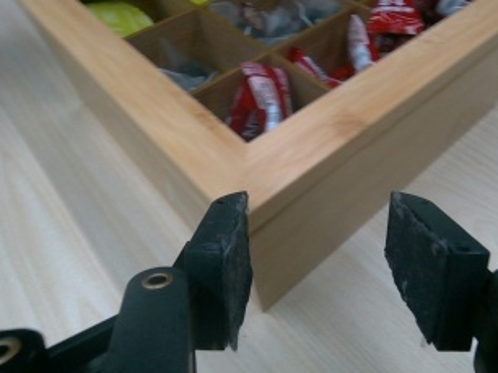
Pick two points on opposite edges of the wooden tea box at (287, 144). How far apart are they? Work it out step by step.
Actual size: about 13.1 cm
Edge pixels: (287, 41), (287, 290)
Size in pixels = 290 - 41 = 249 px
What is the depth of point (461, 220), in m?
0.206
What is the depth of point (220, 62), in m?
0.227
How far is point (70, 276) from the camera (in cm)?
19.6
